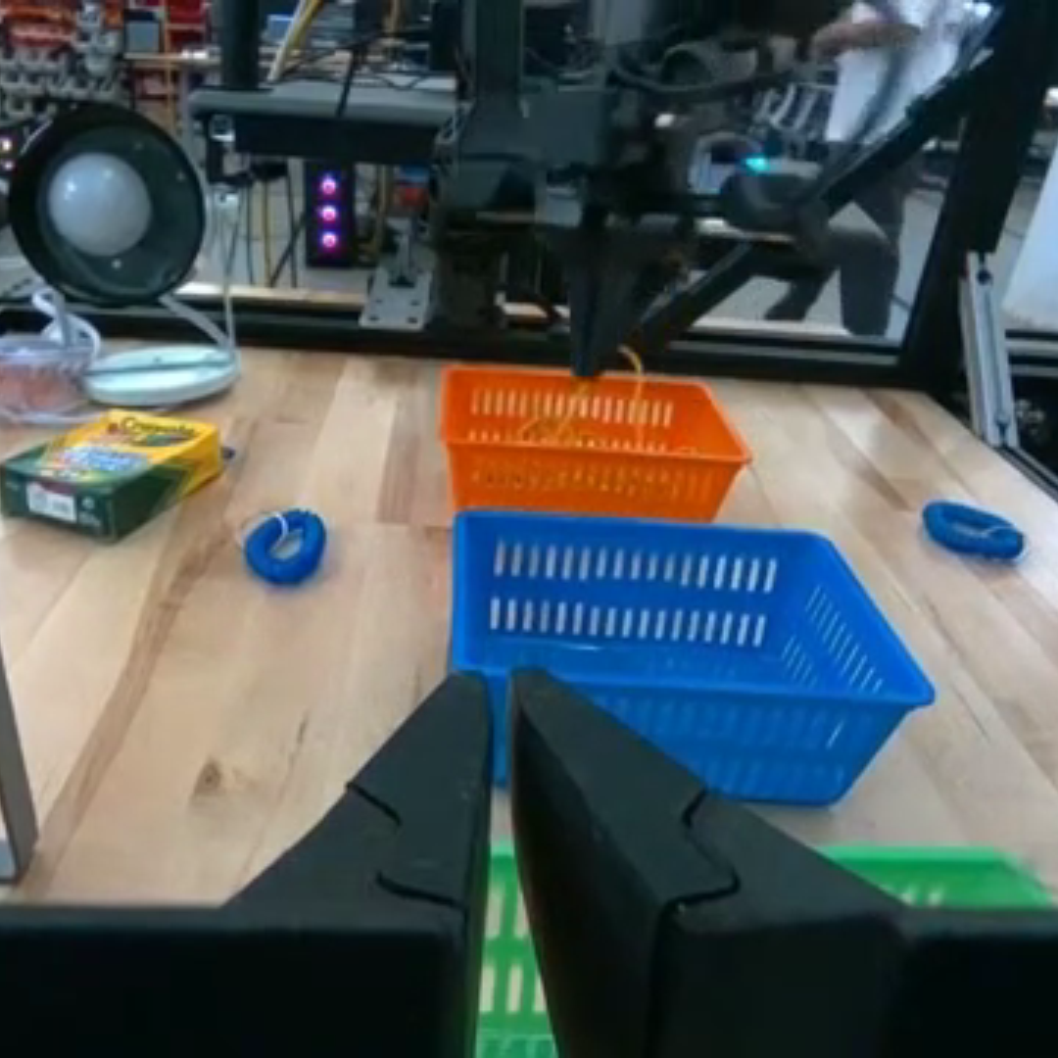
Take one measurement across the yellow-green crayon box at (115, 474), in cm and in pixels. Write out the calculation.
Physical span ~ 10.8 cm
Endpoints: (25, 517), (211, 429)
Span in the image = sqrt((211 - 25)**2 + (517 - 429)**2) = 206 px
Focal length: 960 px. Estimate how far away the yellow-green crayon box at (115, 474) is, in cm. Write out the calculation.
Depth = focal length * physical span / span in the image = 960 * 10.8 / 206 = 50.3 cm
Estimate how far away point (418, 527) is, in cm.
49.7
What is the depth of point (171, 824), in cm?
30.8
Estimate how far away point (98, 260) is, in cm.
55.2
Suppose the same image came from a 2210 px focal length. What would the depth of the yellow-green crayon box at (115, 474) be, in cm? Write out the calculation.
Depth = focal length * physical span / span in the image = 2210 * 10.8 / 206 = 115.9 cm
